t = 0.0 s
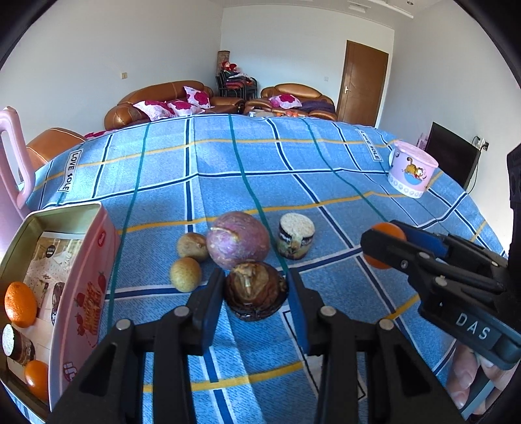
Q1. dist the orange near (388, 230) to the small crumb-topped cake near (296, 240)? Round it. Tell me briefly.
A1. Close to 3 inches.

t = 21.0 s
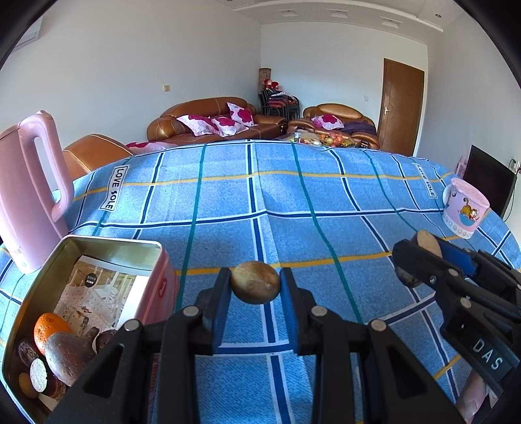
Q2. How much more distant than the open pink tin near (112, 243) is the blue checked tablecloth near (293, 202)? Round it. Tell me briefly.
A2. by 4 inches

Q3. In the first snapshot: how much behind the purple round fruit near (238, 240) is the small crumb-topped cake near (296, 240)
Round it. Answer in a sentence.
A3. The gap is 1 inch.

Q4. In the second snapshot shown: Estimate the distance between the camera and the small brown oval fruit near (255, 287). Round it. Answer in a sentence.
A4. It's 4 inches away.

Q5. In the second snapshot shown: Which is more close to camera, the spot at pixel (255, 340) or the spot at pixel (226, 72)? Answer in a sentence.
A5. The nearer one is the spot at pixel (255, 340).

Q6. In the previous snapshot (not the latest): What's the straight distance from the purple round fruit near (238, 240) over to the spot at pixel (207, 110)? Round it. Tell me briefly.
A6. 113 inches or so.

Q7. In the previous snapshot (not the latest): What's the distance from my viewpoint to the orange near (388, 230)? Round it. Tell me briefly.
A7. Maybe 5 inches.

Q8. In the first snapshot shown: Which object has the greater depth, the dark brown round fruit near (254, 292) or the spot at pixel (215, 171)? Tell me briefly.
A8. Looks like the spot at pixel (215, 171).

